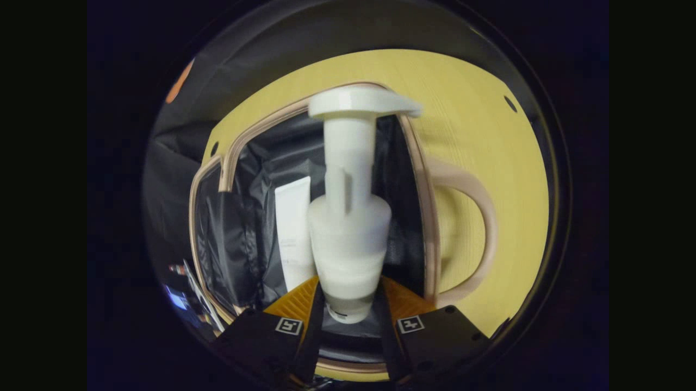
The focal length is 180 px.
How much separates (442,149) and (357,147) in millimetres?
186

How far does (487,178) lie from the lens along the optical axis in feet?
0.585

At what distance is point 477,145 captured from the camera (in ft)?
0.614

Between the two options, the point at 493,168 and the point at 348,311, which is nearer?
the point at 348,311

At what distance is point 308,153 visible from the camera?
0.228 metres

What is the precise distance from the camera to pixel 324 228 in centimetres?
8.8

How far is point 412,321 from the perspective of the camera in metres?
0.063

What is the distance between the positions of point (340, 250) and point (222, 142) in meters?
0.446

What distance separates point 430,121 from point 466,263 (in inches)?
9.20

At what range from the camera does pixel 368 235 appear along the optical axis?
0.287ft

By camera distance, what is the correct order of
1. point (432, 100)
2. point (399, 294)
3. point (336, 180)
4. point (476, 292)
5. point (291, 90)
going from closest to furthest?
point (336, 180)
point (399, 294)
point (476, 292)
point (432, 100)
point (291, 90)

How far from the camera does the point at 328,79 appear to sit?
26.3cm

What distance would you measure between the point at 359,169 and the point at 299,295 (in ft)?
0.355

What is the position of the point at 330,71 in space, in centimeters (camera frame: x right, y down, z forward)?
(-4.2, -30.6, 26.5)

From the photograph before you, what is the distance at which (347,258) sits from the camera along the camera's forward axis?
9.2cm

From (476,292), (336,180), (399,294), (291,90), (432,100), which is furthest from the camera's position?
(291,90)

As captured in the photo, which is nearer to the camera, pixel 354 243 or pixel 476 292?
pixel 354 243

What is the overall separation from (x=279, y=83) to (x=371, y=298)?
489 mm

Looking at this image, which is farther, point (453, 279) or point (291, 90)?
point (291, 90)

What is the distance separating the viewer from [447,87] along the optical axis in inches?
8.26

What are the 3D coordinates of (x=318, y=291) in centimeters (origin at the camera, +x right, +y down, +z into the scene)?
(-2.5, 8.2, 11.3)

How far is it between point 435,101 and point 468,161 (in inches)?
5.05

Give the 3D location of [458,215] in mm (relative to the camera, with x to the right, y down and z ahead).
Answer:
(138, 24, 186)
